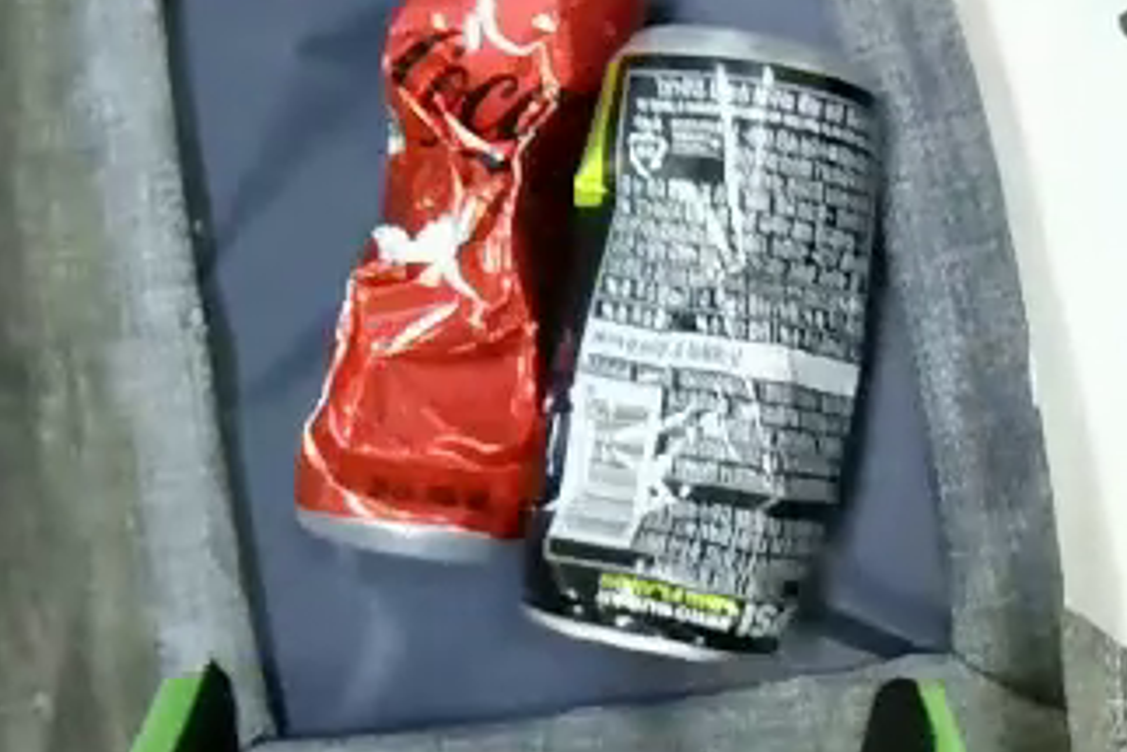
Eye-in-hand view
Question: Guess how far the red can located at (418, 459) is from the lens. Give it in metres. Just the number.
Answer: 0.23

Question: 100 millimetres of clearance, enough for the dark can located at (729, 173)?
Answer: yes

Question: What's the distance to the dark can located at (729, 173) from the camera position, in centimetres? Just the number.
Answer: 22

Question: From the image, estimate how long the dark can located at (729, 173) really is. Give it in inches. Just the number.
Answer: 4

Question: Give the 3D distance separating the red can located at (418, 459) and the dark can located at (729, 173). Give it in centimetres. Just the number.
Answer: 8

